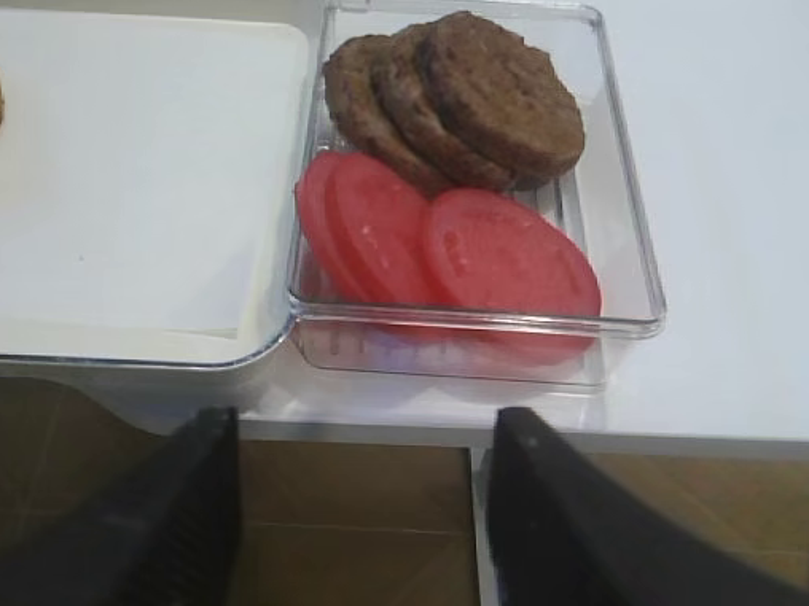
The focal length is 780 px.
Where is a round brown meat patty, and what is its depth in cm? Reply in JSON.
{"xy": [497, 93], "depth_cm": 34.1}
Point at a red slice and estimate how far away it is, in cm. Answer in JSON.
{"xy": [312, 185], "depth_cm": 28.6}
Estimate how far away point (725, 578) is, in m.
0.071
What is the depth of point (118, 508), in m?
0.085
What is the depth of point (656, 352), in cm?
32.5
